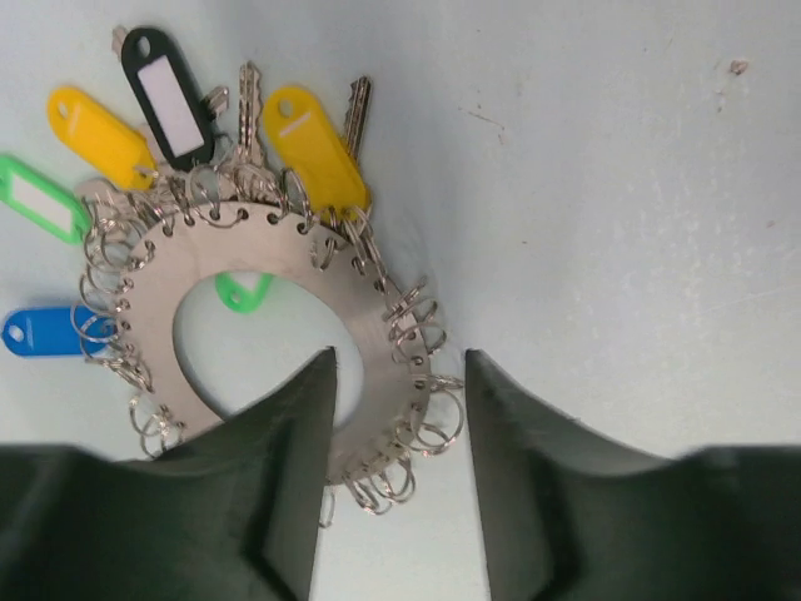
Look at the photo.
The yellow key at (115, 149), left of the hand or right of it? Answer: left
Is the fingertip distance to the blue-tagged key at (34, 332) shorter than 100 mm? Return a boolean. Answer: false
